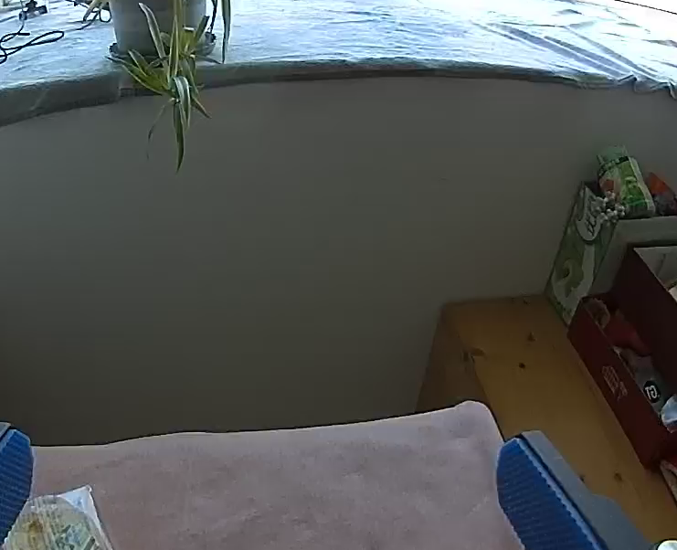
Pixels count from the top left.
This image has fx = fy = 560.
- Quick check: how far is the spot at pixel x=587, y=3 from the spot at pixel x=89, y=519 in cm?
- 167.7cm.
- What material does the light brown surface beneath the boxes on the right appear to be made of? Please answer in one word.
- Wood
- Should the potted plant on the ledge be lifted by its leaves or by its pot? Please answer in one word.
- Pot
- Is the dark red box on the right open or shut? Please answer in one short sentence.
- The dark red box is open.
